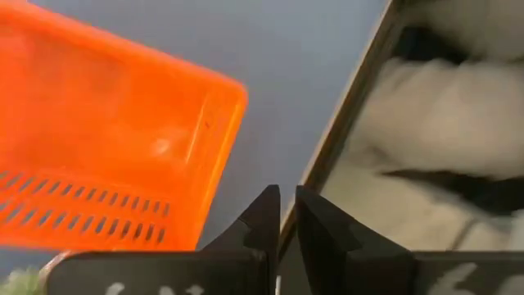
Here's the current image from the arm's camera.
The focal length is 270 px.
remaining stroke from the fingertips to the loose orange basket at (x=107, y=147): 8.8 centimetres
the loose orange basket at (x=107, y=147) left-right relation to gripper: left
